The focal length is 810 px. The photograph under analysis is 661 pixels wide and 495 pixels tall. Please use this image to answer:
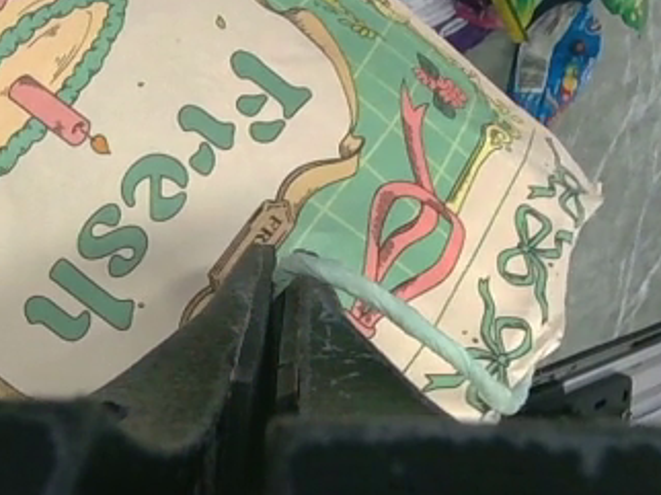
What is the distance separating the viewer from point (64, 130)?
0.581 ft

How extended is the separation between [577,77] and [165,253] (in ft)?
1.396

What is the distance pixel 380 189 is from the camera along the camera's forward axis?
0.188 meters

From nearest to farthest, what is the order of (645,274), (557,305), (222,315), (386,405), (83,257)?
(386,405) < (222,315) < (83,257) < (557,305) < (645,274)

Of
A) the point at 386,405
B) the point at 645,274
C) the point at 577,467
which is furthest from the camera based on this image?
the point at 645,274

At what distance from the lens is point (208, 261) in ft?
0.579

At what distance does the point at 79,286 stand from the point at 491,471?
0.148 meters

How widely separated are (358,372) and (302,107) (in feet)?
0.335

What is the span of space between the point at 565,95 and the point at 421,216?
1.230ft

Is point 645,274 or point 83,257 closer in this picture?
point 83,257

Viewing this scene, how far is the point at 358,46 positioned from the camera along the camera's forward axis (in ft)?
0.636

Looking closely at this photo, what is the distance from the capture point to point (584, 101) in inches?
23.62

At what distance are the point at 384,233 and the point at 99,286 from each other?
0.064m

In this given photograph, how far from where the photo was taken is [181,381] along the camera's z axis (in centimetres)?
9.0

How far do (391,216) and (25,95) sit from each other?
0.288 ft

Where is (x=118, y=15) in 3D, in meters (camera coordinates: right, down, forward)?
(-0.050, -0.054, 0.183)

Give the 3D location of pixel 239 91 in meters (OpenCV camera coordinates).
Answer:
(-0.021, -0.036, 0.183)

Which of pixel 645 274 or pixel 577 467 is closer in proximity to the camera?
pixel 577 467

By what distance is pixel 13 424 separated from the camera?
0.126 feet

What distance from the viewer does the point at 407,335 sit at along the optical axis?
181 mm

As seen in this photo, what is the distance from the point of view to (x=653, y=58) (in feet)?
2.110

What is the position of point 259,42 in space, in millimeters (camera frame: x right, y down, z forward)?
(-17, -49, 186)
